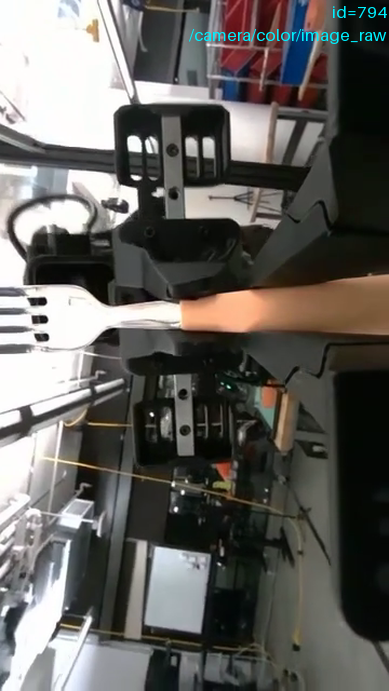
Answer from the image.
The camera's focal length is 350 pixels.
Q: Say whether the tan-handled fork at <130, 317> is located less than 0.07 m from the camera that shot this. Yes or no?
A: no
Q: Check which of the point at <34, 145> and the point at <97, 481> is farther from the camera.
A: the point at <97, 481>
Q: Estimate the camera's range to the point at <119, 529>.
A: around 4.75 m
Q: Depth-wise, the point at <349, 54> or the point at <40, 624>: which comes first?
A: the point at <349, 54>
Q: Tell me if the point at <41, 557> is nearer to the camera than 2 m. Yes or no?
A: no
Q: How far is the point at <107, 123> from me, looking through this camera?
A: around 3.31 m
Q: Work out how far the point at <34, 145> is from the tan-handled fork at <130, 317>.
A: around 0.72 m
